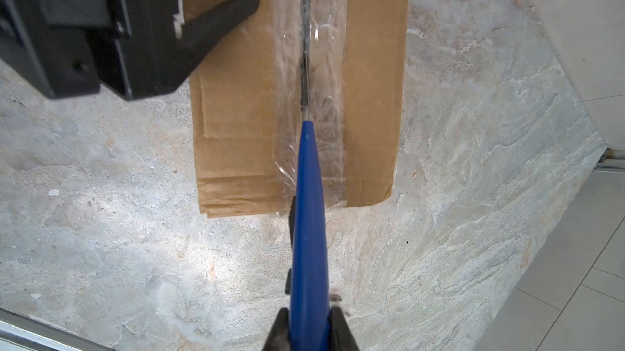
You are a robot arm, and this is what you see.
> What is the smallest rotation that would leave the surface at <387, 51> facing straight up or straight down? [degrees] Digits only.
1
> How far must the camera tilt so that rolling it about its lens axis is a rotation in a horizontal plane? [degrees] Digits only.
18
